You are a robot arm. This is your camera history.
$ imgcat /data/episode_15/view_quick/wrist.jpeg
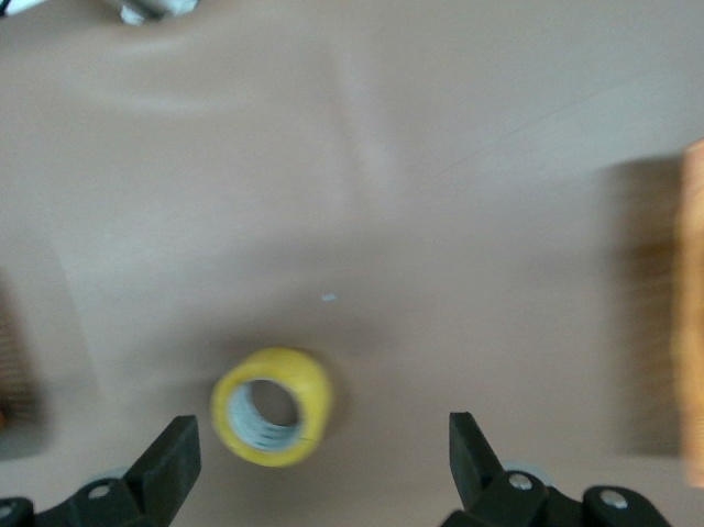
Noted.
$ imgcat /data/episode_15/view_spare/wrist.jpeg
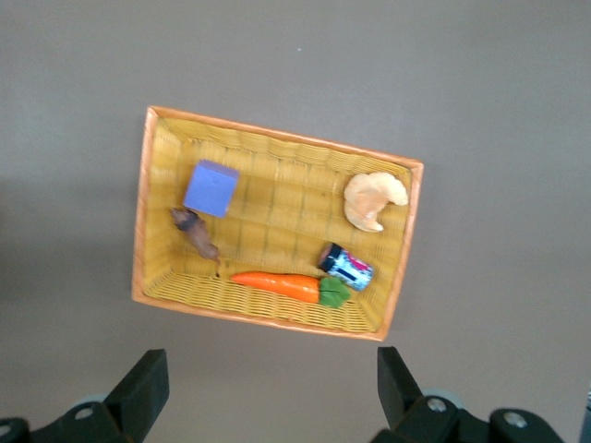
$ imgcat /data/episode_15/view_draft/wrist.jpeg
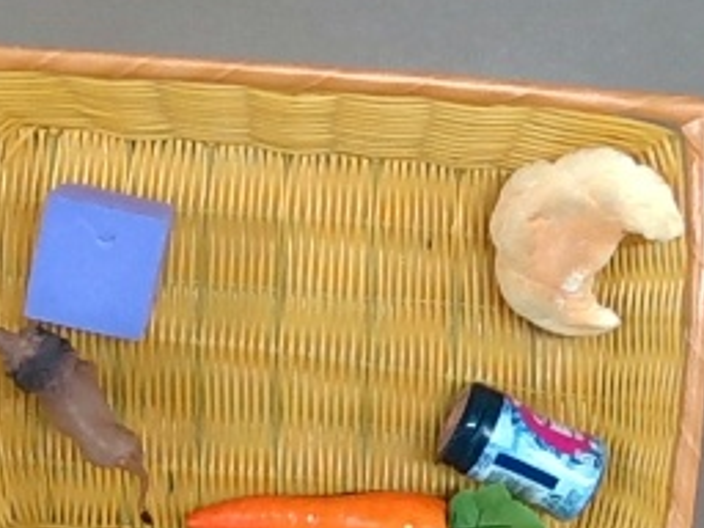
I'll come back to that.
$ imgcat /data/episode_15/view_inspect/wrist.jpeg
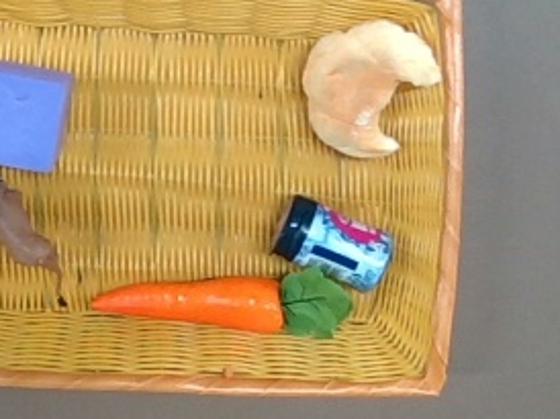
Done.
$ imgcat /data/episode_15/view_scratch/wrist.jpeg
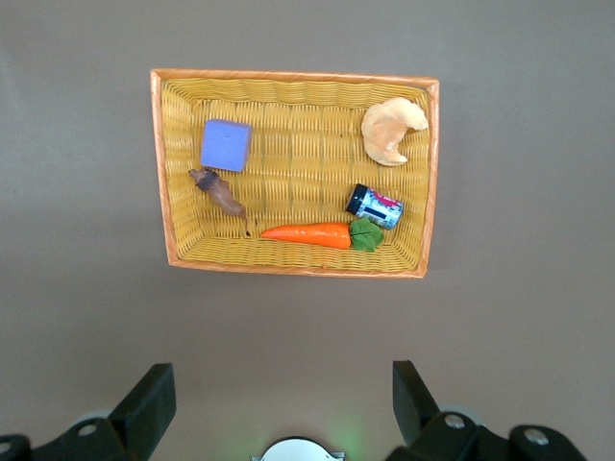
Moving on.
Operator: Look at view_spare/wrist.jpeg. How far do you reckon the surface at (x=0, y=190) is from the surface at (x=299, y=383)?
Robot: Approximately 0.575 metres.
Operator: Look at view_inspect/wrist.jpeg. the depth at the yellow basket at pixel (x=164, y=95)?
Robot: The camera is 0.576 metres from the yellow basket at pixel (x=164, y=95).
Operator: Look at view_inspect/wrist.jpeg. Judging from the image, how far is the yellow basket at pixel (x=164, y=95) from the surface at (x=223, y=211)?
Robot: About 0.097 metres, straight-line.
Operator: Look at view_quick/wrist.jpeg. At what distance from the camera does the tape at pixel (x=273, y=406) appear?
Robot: Approximately 0.467 metres.
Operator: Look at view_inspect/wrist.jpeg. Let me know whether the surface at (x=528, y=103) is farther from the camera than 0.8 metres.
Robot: nope
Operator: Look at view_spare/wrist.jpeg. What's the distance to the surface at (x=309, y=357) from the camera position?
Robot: 0.621 metres from the camera.
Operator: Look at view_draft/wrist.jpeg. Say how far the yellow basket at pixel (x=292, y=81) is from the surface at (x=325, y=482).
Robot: That's roughly 0.218 metres.
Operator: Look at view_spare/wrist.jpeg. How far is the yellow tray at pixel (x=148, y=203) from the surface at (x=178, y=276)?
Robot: Approximately 0.136 metres.
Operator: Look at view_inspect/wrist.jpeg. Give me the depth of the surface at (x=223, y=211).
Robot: It's about 0.594 metres away.
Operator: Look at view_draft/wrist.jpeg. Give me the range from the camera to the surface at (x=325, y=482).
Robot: Depth: 0.580 metres.
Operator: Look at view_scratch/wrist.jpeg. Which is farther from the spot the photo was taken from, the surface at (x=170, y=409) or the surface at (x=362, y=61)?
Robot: The surface at (x=362, y=61).
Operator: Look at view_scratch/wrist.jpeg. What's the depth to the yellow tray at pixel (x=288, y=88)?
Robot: Roughly 0.520 metres from the viewpoint.
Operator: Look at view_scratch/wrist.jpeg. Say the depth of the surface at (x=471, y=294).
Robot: Roughly 0.625 metres from the viewpoint.
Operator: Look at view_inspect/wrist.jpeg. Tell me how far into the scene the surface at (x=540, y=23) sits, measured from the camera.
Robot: Estimated at 0.600 metres.
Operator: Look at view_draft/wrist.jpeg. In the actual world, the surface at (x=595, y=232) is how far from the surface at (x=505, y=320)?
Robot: My estimate is 0.077 metres.
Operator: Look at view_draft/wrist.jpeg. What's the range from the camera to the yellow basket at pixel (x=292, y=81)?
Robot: The yellow basket at pixel (x=292, y=81) sits about 0.511 metres away.
